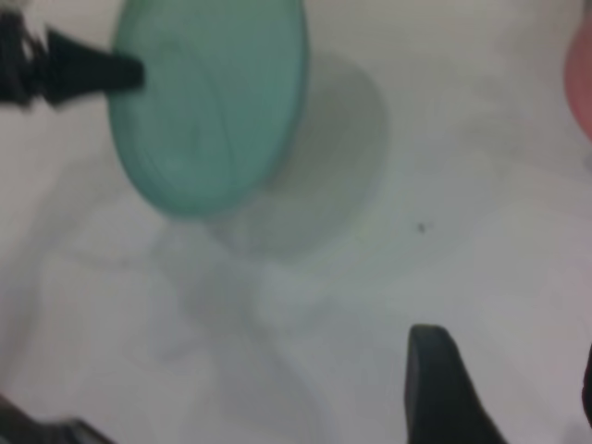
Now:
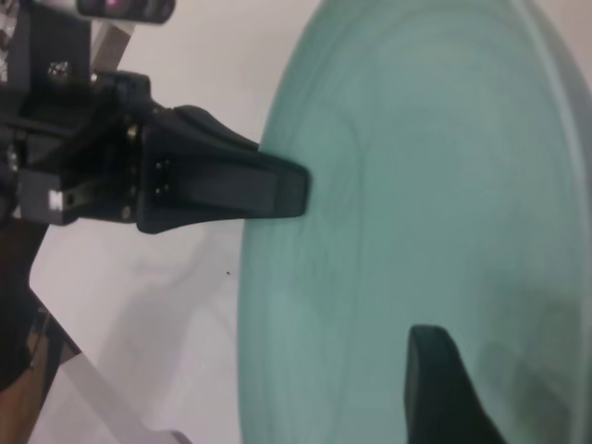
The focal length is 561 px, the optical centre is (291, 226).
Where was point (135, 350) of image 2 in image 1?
[22, 345]
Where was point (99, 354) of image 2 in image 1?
out of view
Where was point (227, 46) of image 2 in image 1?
hidden
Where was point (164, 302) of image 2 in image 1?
[55, 296]
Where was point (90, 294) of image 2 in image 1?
out of view
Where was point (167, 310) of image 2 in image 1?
[60, 304]
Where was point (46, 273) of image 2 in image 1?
out of view
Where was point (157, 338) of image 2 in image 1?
[49, 331]
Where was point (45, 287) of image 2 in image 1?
out of view
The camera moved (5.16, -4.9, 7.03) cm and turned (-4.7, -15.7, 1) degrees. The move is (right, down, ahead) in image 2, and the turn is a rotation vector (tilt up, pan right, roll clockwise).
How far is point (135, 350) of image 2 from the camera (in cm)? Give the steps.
In image 1: (22, 345)
Lens distortion: small
Without the rotation = (22, 345) rotated by (4.7, 15.7, -1) degrees = (197, 292)
Disparity in x = 197 - 135 = 62 px
Pixels from centre = 197 - 291 = -94 px
Depth = (focal length * move right - pixels from centre * move ahead) / disparity = (561 * 5.16 - (-94) * 7.03) / 62 = (2894.76 - (-660.82)) / 62 = 3555.58 / 62 = 57.3 cm
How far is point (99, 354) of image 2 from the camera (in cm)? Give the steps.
In image 1: out of view, so can't triangulate
Depth ~ 61.0 cm
